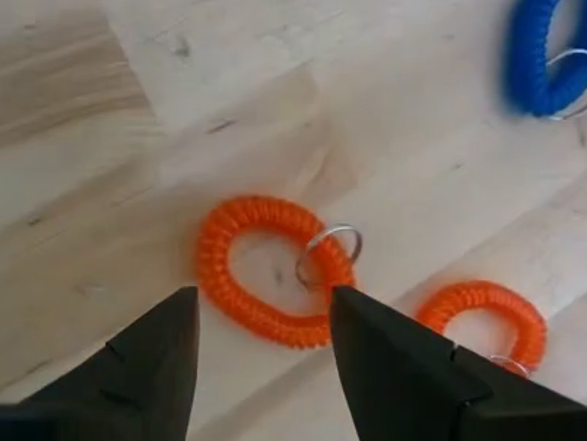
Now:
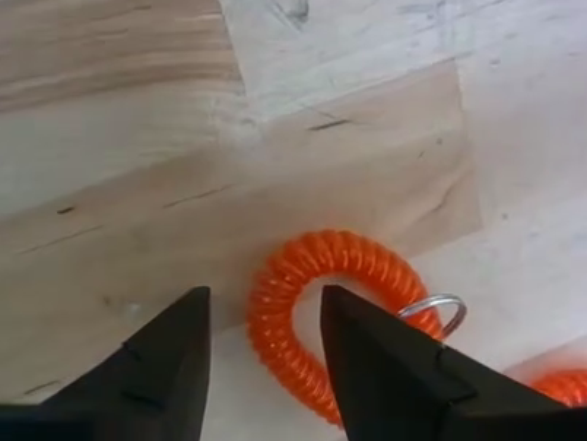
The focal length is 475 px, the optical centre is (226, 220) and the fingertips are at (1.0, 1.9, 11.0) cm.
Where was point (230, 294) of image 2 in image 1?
[176, 262]
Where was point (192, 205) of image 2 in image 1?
[133, 201]
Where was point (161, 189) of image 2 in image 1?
[105, 193]
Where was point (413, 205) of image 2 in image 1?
[301, 174]
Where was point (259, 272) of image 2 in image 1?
[196, 238]
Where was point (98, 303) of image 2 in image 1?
[70, 291]
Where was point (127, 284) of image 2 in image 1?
[92, 272]
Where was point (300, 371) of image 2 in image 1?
[244, 307]
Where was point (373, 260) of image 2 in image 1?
[277, 212]
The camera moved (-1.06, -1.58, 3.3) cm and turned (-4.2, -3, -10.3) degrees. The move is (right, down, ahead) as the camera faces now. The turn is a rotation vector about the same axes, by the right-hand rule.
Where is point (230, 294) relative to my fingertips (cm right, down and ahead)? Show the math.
Match in image 1: (176, 262)
Lens distortion: small
Corrected for the turn = (176, 262) rotated by (4.2, 3, 10.3) degrees = (197, 220)
Parallax in y = 220 − 294 = -74 px
Pixels from centre = 220 − 220 = 0 px
Depth = (focal length × move down − pixels from centre × move ahead) / parallax = (475 × (-1.58) − 0 × 3.3) / (-74) = (-750.5 − 0) / (-74) = -750.5 / (-74) = 10.1 cm
Right of the camera = (x − centre x) × depth / focal length = (230 − 226) × 10.1 / 475 = 0.1 cm
Down from the camera = (y − centre y) × depth / focal length = (294 − 220) × 10.1 / 475 = 1.6 cm
From the fingertips = (right, down, depth) − fingertips = (0.1, 1.6, 10.1) − (1.0, 1.9, 11.0) = (-0.9, -0.3, -0.9) cm
Would closing now pinch that exact spot? yes
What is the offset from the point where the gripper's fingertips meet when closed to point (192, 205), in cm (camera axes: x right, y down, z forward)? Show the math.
Match in image 1: (133, 201)
Lens distortion: small
Corrected for the turn = (133, 201) rotated by (4.2, 3, 10.3) degrees = (166, 152)
Parallax in y = 152 − 205 = -53 px
Pixels from centre = 152 − 220 = -68 px
Depth = (focal length × move down − pixels from centre × move ahead) / parallax = (475 × (-1.58) − (-68) × 3.3) / (-53) = (-750.5 − (-224.4)) / (-53) = -526.1 / (-53) = 9.9 cm
Right of the camera = (x − centre x) × depth / focal length = (192 − 226) × 9.9 / 475 = -0.7 cm
Down from the camera = (y − centre y) × depth / focal length = (205 − 220) × 9.9 / 475 = -0.3 cm
From the fingertips = (right, down, depth) − fingertips = (-0.7, -0.3, 9.9) − (1.0, 1.9, 11.0) = (-1.7, -2.2, -1.1) cm
Would closing now pinch that exact spot? no
